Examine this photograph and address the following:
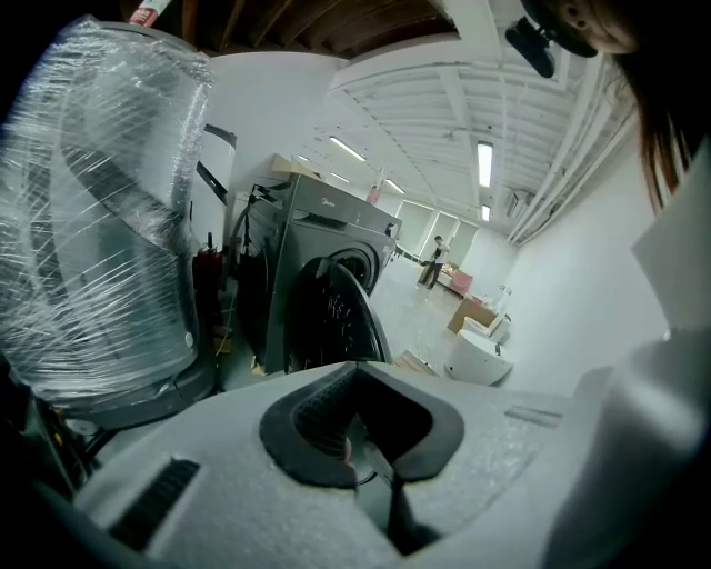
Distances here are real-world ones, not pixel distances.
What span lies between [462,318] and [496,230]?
3902mm

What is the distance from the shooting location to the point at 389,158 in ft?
12.28

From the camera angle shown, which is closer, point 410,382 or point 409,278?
point 410,382

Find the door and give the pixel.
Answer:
(327, 317)

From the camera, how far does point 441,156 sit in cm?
261.3

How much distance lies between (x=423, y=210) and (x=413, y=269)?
3177 millimetres

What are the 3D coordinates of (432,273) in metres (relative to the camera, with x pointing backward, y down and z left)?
(-4.903, -0.200, -2.356)

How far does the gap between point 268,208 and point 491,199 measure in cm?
482.0

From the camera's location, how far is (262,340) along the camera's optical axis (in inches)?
23.97

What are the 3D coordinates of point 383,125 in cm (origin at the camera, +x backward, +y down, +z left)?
(-237.7, -282.1, -50.1)

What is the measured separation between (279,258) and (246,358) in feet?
2.02

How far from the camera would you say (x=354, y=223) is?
1.878 ft

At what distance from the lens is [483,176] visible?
200.5 centimetres

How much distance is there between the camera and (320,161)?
4.77 meters

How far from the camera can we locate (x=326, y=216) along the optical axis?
1.582 feet

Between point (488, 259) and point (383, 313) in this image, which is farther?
point (488, 259)

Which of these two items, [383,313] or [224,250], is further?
[383,313]

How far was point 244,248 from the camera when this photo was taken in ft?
2.43
